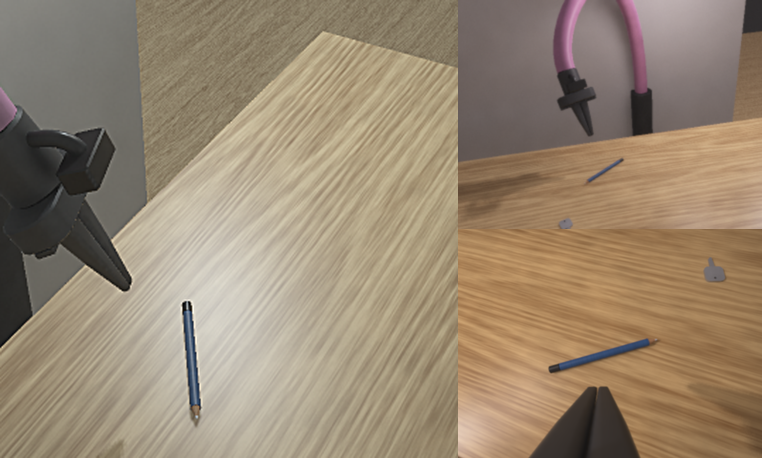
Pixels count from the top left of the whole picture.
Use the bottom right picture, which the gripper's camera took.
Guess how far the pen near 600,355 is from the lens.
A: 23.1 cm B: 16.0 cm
A: 23.1 cm

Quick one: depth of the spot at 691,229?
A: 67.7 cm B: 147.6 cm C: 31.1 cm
C: 31.1 cm

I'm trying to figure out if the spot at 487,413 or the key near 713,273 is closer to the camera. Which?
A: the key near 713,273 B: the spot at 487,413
B: the spot at 487,413

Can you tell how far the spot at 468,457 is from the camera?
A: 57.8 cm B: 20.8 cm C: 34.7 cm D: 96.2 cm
B: 20.8 cm

